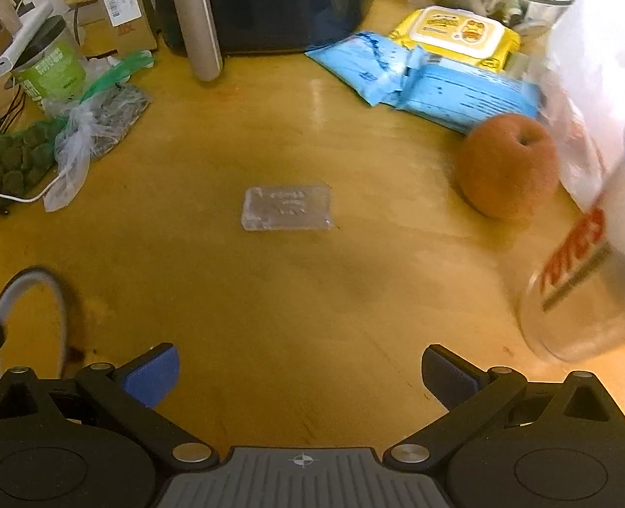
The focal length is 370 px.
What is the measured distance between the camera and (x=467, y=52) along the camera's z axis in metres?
0.302

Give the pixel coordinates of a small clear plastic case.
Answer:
(288, 207)

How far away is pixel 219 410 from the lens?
0.720ft

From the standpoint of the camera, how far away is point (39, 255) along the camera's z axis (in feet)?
0.959

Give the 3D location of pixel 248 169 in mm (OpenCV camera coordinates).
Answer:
(-53, -71, 305)

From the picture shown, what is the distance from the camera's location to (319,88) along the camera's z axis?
1.138 feet

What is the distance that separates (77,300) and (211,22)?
0.891 ft

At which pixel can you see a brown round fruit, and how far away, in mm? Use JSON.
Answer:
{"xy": [508, 166], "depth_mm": 215}

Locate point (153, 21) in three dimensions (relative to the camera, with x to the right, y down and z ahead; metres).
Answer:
(-0.208, -0.308, 0.389)

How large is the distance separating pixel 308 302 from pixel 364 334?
1.72 inches

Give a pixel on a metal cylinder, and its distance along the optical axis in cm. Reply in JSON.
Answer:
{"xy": [195, 17], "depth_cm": 27.2}

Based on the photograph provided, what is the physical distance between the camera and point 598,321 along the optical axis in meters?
0.144

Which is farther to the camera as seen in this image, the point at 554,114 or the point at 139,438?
the point at 554,114

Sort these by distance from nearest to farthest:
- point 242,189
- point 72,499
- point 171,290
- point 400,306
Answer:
1. point 72,499
2. point 400,306
3. point 171,290
4. point 242,189

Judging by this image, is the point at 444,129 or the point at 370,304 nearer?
the point at 370,304

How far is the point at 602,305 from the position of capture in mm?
135

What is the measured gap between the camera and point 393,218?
27.0 cm

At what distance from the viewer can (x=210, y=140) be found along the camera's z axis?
0.328 meters

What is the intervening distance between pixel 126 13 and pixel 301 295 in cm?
41.3

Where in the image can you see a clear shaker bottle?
(615, 255)
